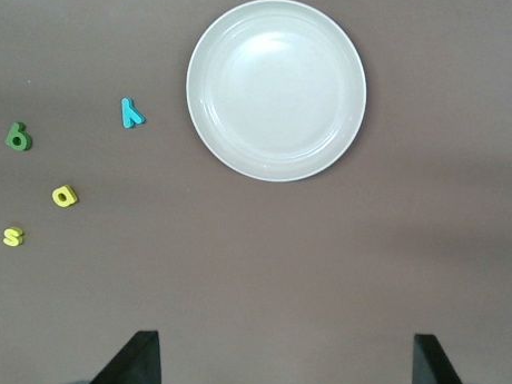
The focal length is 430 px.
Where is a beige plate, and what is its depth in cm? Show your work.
Location: (276, 89)
Opposite edges: (186, 90), (366, 90)
Span in pixels = 366 - 186 = 180 px
Real span ≈ 19.9 cm
Depth = focal length * real span / span in pixels = 430 * 19.9 / 180 = 47.5 cm
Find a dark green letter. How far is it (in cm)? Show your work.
Location: (18, 136)
Opposite edges: (18, 121), (18, 150)
Span in pixels = 150 - 121 = 29 px
Real span ≈ 3.6 cm
Depth = focal length * real span / span in pixels = 430 * 3.6 / 29 = 53.4 cm
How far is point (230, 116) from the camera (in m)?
0.503
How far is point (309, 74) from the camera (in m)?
0.486
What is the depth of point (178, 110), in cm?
51.0
